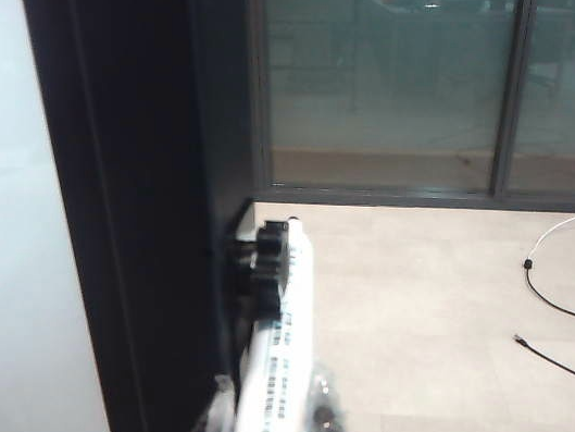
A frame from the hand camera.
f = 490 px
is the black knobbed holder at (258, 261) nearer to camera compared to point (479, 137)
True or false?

true

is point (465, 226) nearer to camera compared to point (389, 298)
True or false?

false

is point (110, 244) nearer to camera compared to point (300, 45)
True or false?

true

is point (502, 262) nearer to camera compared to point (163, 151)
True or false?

false

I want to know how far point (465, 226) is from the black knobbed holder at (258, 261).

The real-world distance between point (465, 226) and the black knobbed holder at (258, 261) is approximately 2.1 meters.

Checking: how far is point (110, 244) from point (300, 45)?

Measured point to point, point (110, 244) and point (300, 45) are 1.9 meters apart.

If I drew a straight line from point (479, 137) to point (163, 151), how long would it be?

Between point (479, 137) and point (163, 151), the distance is 2.1 meters.

